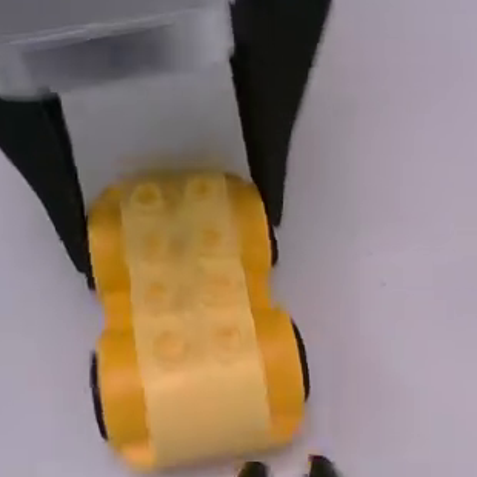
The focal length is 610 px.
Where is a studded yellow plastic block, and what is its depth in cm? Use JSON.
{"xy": [199, 379], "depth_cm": 16.0}
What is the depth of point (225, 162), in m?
0.242
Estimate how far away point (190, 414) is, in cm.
16.1
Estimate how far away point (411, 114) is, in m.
0.263
